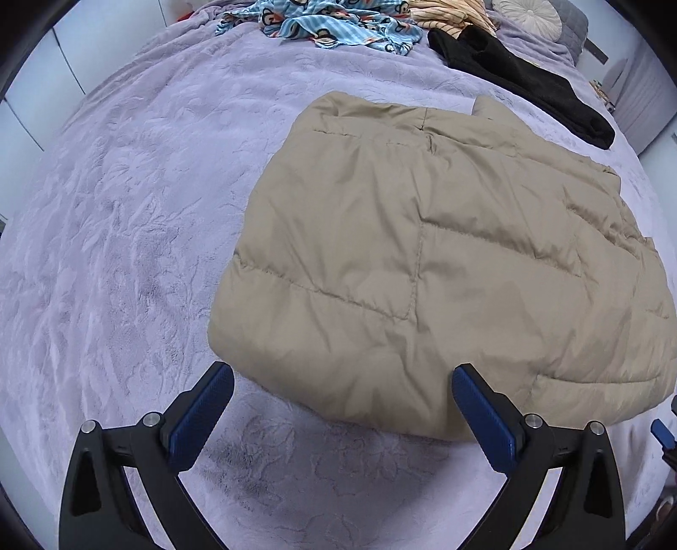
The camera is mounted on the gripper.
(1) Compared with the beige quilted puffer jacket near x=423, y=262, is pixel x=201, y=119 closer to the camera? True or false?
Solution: false
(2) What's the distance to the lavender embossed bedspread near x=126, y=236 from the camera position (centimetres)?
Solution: approx. 17.8 cm
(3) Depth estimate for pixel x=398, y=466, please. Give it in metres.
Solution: approx. 0.138 m
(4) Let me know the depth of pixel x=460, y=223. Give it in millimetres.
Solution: approx. 136 mm
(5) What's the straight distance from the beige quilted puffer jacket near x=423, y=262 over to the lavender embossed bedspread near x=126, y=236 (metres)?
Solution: approx. 0.247 m
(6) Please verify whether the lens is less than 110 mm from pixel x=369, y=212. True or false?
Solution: false
